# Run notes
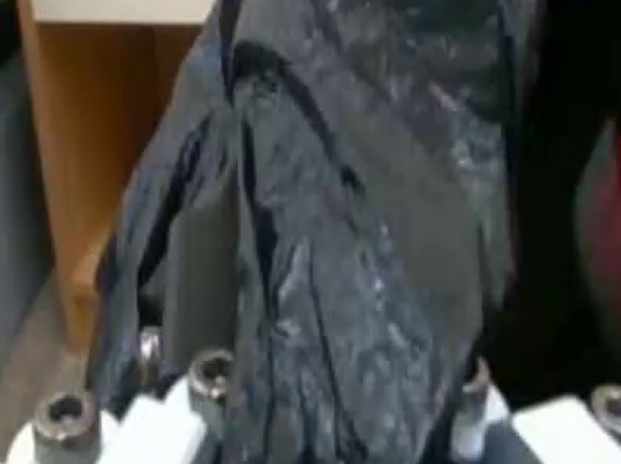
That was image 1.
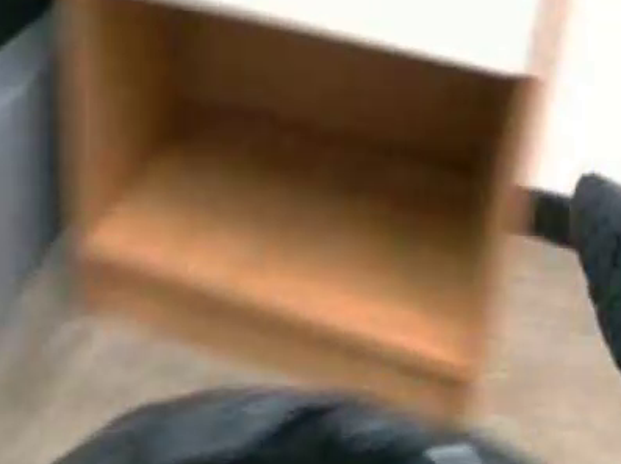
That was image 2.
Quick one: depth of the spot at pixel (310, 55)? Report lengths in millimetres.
Judging by eye, the spot at pixel (310, 55) is 931 millimeters from the camera.
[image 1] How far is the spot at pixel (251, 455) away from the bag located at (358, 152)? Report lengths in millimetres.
The bag located at (358, 152) lies at a distance from the spot at pixel (251, 455) of about 33 millimeters.
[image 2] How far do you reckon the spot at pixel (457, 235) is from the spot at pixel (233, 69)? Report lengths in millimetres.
The distance from the spot at pixel (457, 235) to the spot at pixel (233, 69) is 319 millimeters.
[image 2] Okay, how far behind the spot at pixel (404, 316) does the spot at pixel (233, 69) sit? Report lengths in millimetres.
Relative to the spot at pixel (404, 316), the spot at pixel (233, 69) is further back by 219 millimeters.
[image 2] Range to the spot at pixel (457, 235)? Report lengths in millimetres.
The spot at pixel (457, 235) sits 842 millimeters from the camera.
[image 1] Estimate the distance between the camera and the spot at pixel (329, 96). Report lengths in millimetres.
The spot at pixel (329, 96) appears at a camera distance of 107 millimeters.
